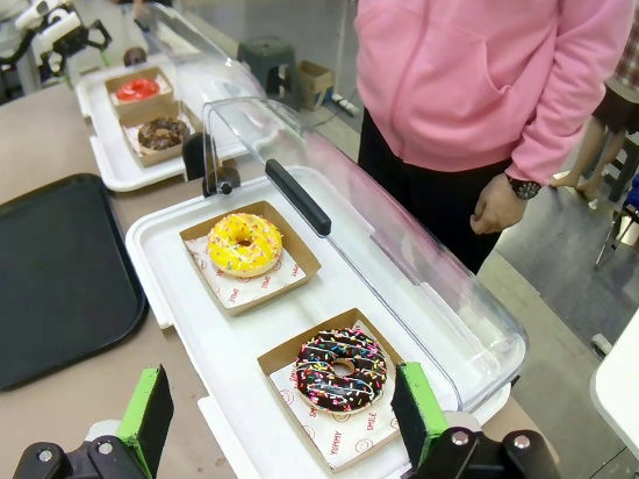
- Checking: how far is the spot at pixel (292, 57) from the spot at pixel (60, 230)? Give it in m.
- ~2.281 m
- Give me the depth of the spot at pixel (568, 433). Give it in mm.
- ~1190 mm
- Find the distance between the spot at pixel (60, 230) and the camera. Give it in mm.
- ~550 mm
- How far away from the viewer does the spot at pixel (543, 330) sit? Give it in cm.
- ~149.5 cm
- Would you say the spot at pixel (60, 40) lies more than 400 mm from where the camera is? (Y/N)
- Y
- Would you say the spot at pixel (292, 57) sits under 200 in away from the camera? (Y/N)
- Y
